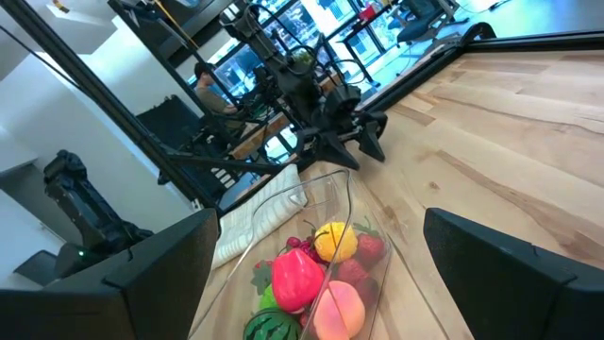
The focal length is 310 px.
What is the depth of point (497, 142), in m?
0.386
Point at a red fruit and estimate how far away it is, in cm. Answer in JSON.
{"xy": [353, 274], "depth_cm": 32.4}
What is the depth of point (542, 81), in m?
0.425
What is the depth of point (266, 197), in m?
0.687
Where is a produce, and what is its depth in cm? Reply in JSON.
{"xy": [271, 325], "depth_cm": 29.2}
